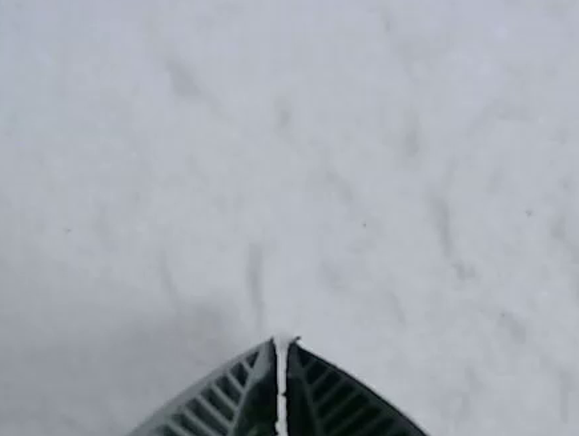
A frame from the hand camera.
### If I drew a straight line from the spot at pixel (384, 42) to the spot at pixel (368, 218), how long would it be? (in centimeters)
4 cm

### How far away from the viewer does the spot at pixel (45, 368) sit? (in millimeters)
132 mm

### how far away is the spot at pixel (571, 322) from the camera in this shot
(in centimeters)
14 cm

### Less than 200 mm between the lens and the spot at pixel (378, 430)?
Yes

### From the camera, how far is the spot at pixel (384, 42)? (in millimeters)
139 mm

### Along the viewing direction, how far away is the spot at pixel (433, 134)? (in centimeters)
14 cm

